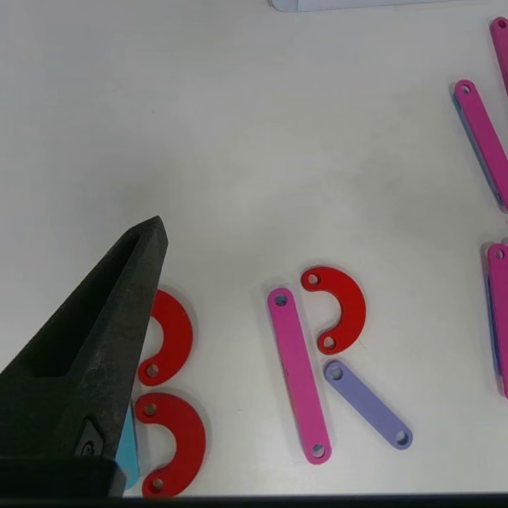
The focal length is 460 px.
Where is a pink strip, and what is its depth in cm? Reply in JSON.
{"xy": [283, 309], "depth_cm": 34.4}
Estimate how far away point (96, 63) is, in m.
0.365
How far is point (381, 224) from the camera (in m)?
0.382
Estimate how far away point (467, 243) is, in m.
0.393
